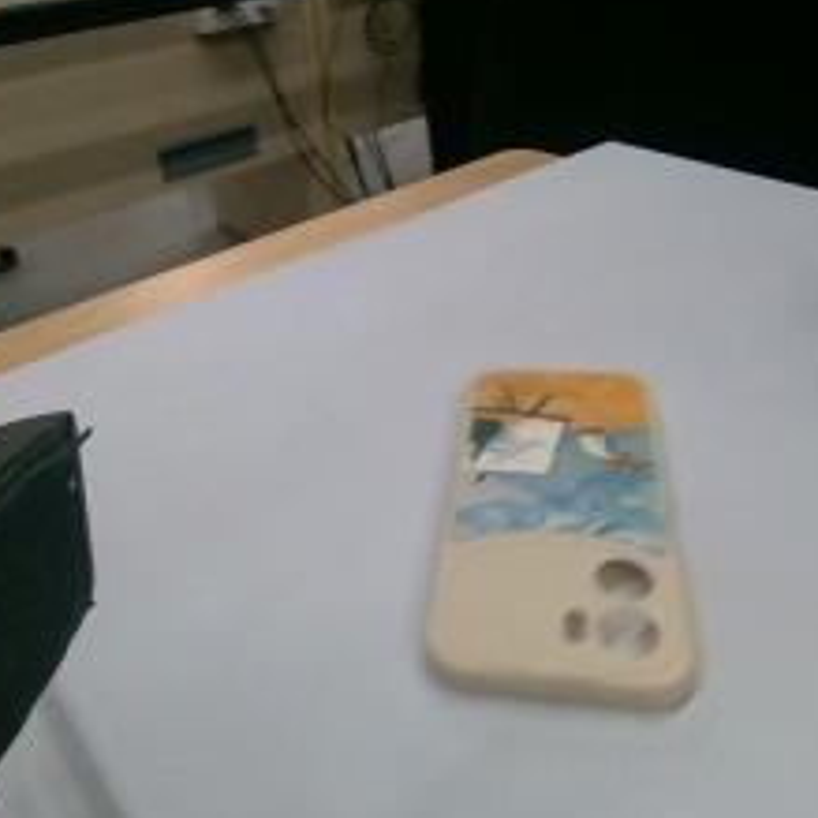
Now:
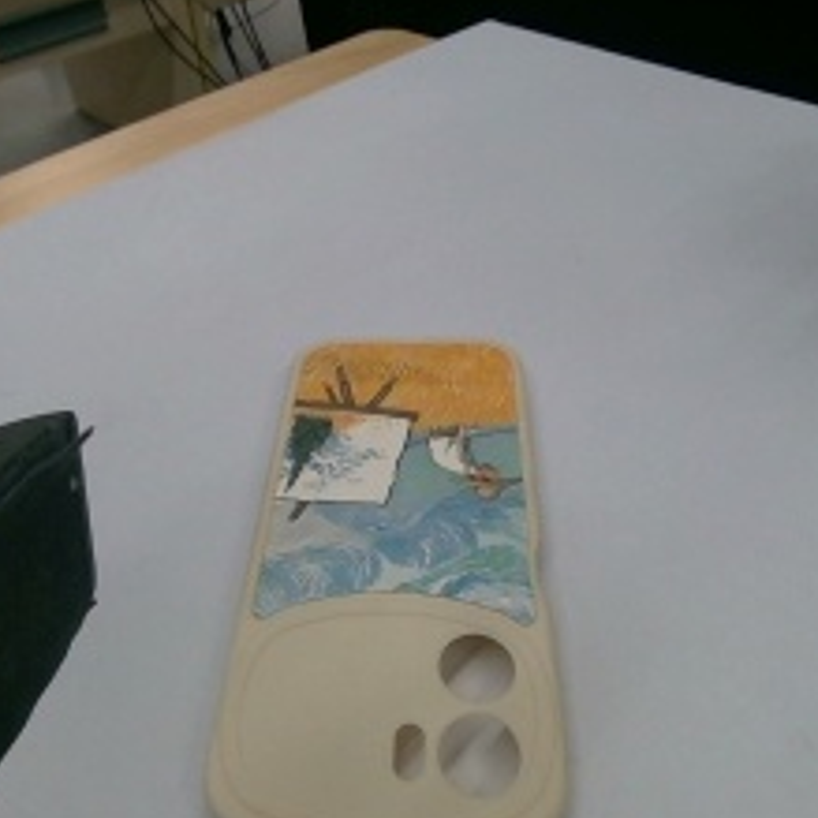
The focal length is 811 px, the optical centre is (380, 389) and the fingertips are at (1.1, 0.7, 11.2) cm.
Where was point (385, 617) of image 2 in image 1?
[551, 546]
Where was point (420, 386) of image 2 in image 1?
[570, 400]
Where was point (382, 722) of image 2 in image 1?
[554, 608]
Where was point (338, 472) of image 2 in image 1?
[510, 454]
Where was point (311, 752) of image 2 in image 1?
[501, 624]
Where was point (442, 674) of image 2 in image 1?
[598, 583]
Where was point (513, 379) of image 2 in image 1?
[644, 399]
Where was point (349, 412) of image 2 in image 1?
[515, 416]
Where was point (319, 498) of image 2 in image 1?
[497, 470]
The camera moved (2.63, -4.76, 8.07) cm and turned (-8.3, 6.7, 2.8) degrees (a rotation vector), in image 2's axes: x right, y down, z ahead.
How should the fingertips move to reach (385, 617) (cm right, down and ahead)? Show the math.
Same point in image 1: (551, 546)
Lens distortion: small
With the camera's turn undone = (551, 546) rotated by (8.3, -6.7, -2.8) degrees = (456, 419)
Shift in y = 419 - 617 = -198 px
Pixels from centre = 419 - 389 = 30 px
Depth = (focal length * move down - pixels from centre * move ahead) / shift = (811 * (-4.76) - 30 * 8.07) / (-198) = (-3860.36 - 242.1) / (-198) = -4102.46 / (-198) = 20.7 cm
Right of the camera = (x - centre x) * depth / focal length = (385 - 380) * 20.7 / 811 = 0.1 cm
Down from the camera = (y - centre y) * depth / focal length = (617 - 389) * 20.7 / 811 = 5.8 cm
From the fingertips = (right, down, depth) - fingertips = (0.1, 5.8, 20.7) - (1.1, 0.7, 11.2) = (-1.0, 5.1, 9.5) cm
Between the fingers? no
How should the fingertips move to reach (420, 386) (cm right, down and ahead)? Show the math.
Same point in image 1: (570, 400)
Lens distortion: small
With the camera's turn undone = (570, 400) rotated by (8.3, -6.7, -2.8) degrees = (471, 276)
Shift in y = 276 - 386 = -110 px
Pixels from centre = 276 - 389 = -113 px
Depth = (focal length * move down - pixels from centre * move ahead) / shift = (811 * (-4.76) - (-113) * 8.07) / (-110) = (-3860.36 - (-911.91)) / (-110) = -2948.45 / (-110) = 26.8 cm
Right of the camera = (x - centre x) * depth / focal length = (420 - 380) * 26.8 / 811 = 1.3 cm
Down from the camera = (y - centre y) * depth / focal length = (386 - 389) * 26.8 / 811 = -0.1 cm
From the fingertips = (right, down, depth) - fingertips = (1.3, -0.1, 26.8) - (1.1, 0.7, 11.2) = (0.2, -0.8, 15.6) cm
Between the fingers? no
